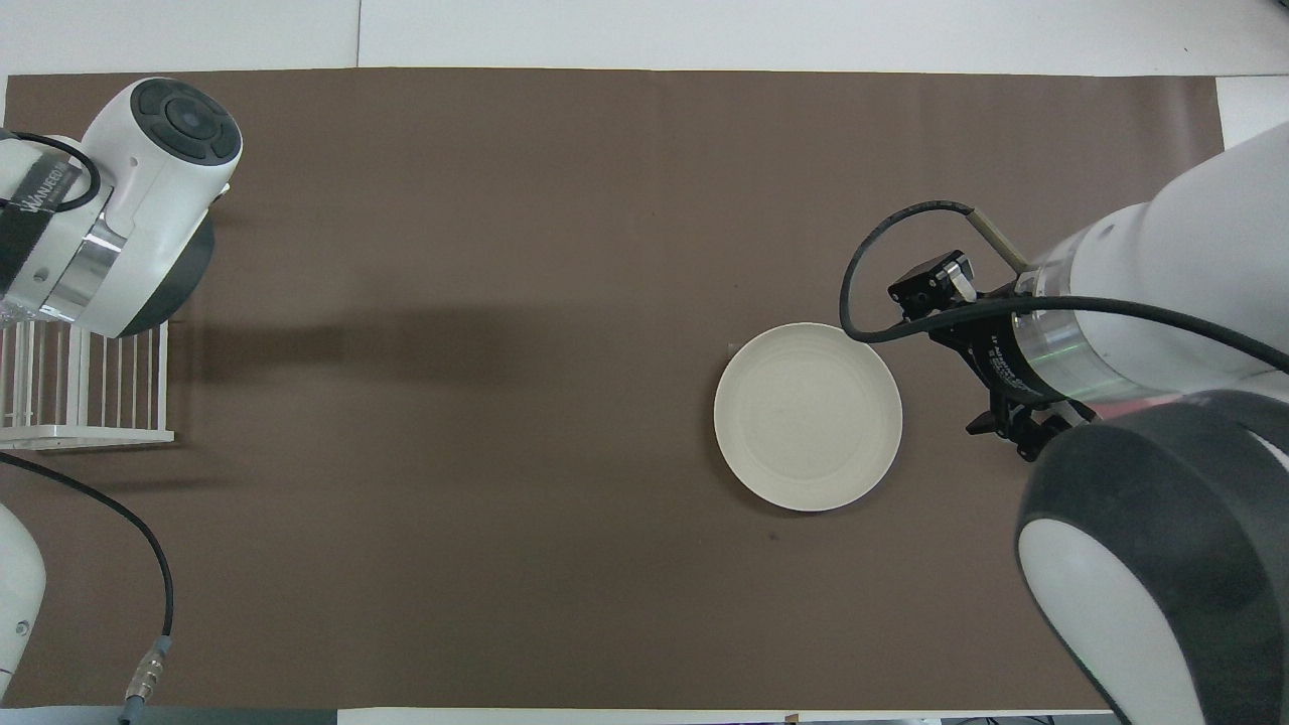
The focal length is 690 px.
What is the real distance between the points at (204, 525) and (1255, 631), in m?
0.963
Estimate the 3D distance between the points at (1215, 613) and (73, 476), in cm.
108.6
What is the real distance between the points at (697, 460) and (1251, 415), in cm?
64.7
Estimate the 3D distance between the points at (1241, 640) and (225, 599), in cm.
93.5
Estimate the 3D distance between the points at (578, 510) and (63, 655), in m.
0.627
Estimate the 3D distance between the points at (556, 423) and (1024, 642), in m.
0.617
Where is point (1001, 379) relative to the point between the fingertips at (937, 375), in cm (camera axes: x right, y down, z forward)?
-2.1, 0.0, -13.5
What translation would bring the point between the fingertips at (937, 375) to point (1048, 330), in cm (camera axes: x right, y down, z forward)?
-3.1, -2.4, -19.7
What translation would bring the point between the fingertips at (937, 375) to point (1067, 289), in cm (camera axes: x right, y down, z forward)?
-3.1, -4.2, -21.3
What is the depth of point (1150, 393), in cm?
31.3
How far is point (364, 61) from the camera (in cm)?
90.0
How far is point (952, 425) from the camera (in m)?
0.848
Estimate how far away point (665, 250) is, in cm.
87.8
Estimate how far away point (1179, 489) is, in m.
0.204
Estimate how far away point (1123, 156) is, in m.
0.886
